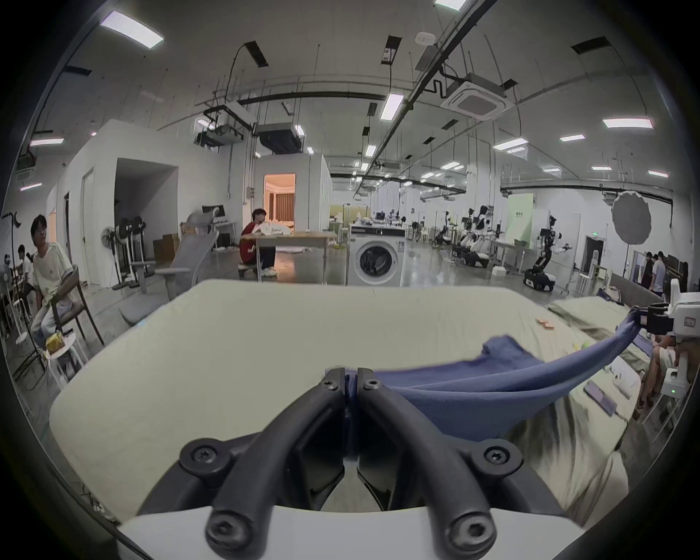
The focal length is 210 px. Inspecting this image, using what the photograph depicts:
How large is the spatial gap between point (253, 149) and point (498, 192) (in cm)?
861.8

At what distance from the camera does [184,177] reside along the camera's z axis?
12.184 feet

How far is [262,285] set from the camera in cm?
103.4

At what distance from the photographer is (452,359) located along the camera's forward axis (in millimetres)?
526

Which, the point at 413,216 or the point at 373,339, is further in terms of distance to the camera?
the point at 413,216

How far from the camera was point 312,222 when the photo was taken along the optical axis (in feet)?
22.023

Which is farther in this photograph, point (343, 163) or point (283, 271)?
point (343, 163)

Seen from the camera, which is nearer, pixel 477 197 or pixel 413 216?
pixel 477 197

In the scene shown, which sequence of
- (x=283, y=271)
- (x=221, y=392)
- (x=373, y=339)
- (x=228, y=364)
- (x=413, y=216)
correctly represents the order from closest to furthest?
(x=221, y=392) < (x=228, y=364) < (x=373, y=339) < (x=283, y=271) < (x=413, y=216)

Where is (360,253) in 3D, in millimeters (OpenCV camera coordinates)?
(100, -285, 2145)

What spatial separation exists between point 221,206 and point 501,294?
21.631 feet

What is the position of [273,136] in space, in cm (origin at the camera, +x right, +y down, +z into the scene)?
(-214.6, -404.3, 463.5)

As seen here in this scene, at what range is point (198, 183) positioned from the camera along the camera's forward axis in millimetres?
4309

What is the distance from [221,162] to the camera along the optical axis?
5.140m

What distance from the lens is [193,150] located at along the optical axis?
147.68 inches

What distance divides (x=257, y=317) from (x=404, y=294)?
2.259 feet

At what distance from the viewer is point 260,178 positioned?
20.138 feet

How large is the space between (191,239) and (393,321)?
166.0 centimetres

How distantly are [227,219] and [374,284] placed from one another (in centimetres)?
576.5

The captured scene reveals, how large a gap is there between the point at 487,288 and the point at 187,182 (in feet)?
20.815

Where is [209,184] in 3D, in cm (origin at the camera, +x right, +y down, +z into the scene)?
(-418.2, -283.8, 476.0)

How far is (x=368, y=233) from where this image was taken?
208.3cm

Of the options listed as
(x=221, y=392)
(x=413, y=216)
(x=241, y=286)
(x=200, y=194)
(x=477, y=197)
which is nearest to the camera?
(x=221, y=392)
